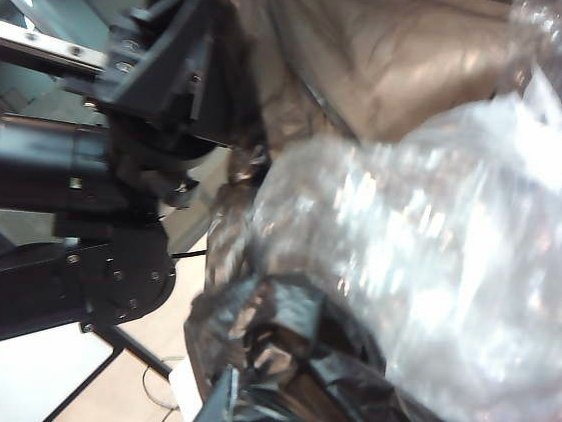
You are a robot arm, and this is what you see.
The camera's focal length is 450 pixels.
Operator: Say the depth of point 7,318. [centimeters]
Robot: About 28.6 cm.
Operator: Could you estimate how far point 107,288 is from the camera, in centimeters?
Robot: About 30.1 cm.
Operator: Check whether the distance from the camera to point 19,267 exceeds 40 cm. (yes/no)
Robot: No.
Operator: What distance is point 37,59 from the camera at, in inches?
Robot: About 8.5 in.
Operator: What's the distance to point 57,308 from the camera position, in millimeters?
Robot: About 295 mm.
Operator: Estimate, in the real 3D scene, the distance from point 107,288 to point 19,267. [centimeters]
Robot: About 5.3 cm.
